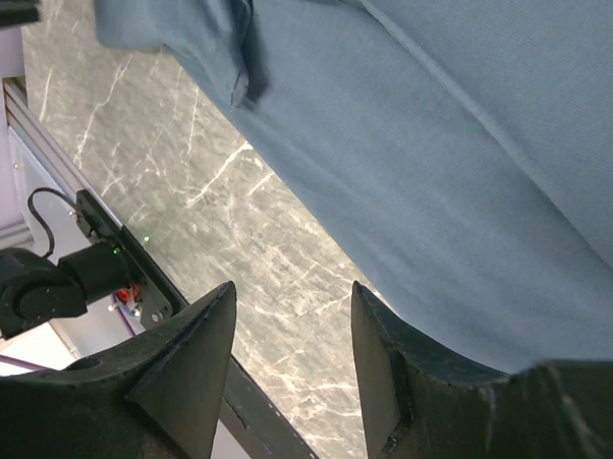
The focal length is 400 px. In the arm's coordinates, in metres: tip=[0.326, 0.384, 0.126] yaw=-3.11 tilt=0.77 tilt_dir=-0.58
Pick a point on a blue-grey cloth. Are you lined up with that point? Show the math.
Blue-grey cloth: pixel (446, 132)
Spot straight below the gripper: (417, 207)
Offset right in the image ≈ 0.010 m
Offset up in the image ≈ 0.043 m
Image right, in the arm's axes = (cos(yaw), sin(yaw)) = (cos(-3.11), sin(-3.11)) = (-1.000, -0.032)
Image up, in the arm's axes = (-sin(yaw), cos(yaw)) = (0.032, -1.000)
Move = offset right × image right + offset up × image up = 0.010 × (-1.000, -0.032) + 0.043 × (0.032, -1.000) = (-0.009, -0.043) m
New position = tip + move = (0.326, 0.384) + (-0.009, -0.043) = (0.317, 0.341) m
Length of the move = √((-0.009)² + (-0.043)²) = 0.044 m
Lined up (within 0.02 m)? 0.044 ≥ 0.02, so no
